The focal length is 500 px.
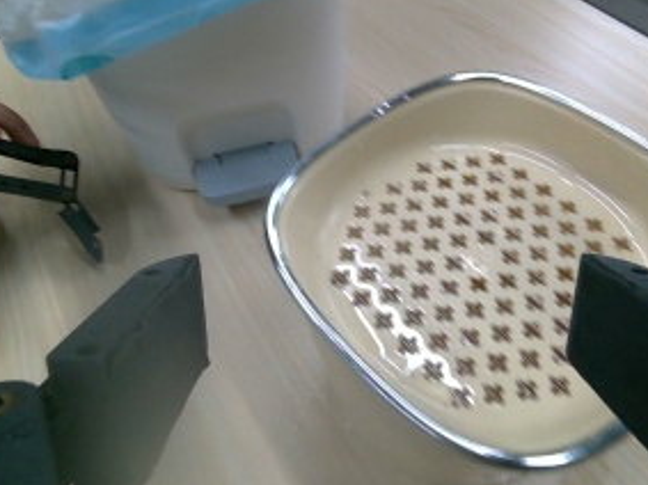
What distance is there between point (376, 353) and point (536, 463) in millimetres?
65

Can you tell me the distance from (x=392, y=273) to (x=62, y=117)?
1.198 feet

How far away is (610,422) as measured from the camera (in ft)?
0.426

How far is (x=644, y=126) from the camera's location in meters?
0.366

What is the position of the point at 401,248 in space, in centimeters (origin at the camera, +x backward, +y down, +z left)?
(-20.0, 0.2, -3.2)

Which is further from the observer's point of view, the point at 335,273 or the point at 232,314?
the point at 232,314

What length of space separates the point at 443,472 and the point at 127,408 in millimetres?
213

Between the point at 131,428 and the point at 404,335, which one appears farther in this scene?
the point at 404,335

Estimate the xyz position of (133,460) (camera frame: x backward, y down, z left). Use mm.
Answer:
(-70, 31, 27)

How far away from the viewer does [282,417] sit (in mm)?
267

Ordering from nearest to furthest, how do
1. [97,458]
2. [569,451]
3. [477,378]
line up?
[97,458]
[569,451]
[477,378]

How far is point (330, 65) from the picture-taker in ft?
1.047

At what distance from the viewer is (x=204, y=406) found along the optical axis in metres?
0.275

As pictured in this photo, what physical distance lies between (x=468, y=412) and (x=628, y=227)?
0.341ft

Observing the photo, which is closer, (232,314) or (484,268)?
(484,268)

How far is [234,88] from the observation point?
0.295 meters

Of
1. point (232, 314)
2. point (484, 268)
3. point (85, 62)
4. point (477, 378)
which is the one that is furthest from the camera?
point (232, 314)

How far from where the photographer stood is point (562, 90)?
399 millimetres

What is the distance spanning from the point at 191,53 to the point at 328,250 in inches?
5.62

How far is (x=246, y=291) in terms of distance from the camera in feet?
1.033

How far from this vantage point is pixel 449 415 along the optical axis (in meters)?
0.154

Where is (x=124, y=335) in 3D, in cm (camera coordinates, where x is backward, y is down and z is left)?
(-7.0, 1.3, 2.8)
